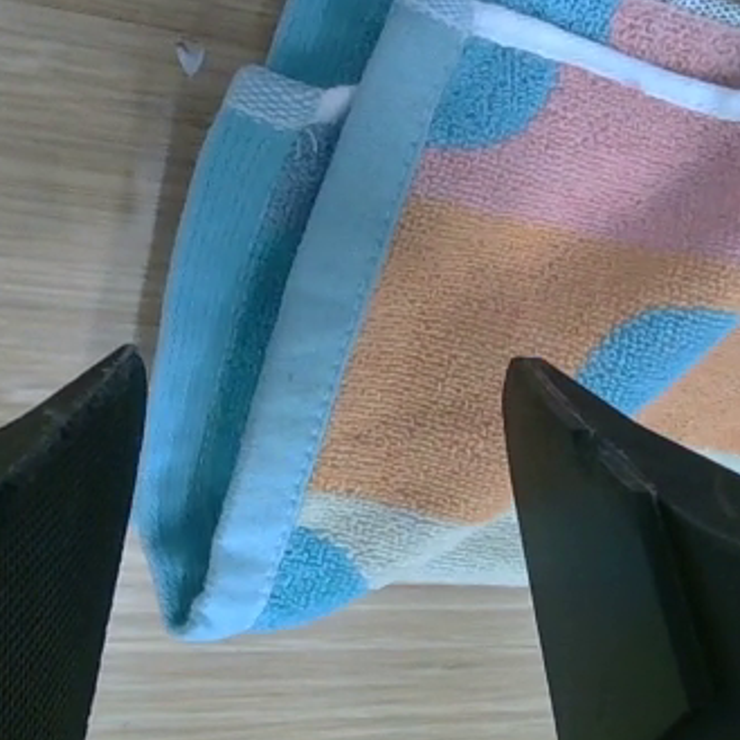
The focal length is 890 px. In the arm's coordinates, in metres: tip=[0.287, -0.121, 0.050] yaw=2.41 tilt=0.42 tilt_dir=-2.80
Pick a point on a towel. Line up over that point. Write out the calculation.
Towel: pixel (680, 194)
Where the gripper would land: (324, 350)
Gap right in the image ≈ 0.070 m
Gap up in the image ≈ 0.019 m
Image right, in the arm's axes = (cos(yaw), sin(yaw)) = (cos(2.41), sin(2.41)) = (-0.744, 0.668)
Image up, in the arm's axes = (-sin(yaw), cos(yaw)) = (-0.668, -0.744)
Move = gap right × image right + gap up × image up = 0.070 × (-0.744, 0.668) + 0.019 × (-0.668, -0.744) = (-0.065, 0.033) m
New position = tip + move = (0.287, -0.121) + (-0.065, 0.033) = (0.222, -0.088) m
Length of the move = √((-0.065)² + 0.033²) = 0.073 m
Lined up before moving (within 0.02 m)? 0.073 ≥ 0.02, so no
